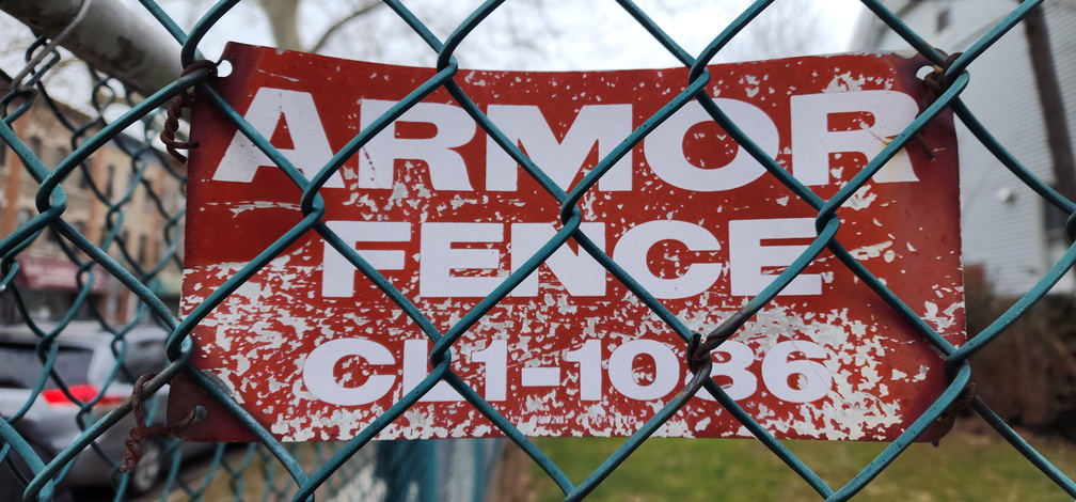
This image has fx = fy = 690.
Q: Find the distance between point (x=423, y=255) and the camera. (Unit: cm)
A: 20.1 centimeters
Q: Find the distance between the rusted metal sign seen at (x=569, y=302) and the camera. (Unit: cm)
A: 20.2 centimeters
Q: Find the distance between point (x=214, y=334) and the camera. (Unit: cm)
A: 19.4 centimeters
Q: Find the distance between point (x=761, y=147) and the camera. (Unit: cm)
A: 20.3 centimeters
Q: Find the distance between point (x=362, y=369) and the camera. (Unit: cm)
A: 19.9 centimeters
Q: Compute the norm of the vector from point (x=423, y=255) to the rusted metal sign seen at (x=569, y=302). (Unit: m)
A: 0.045 meters
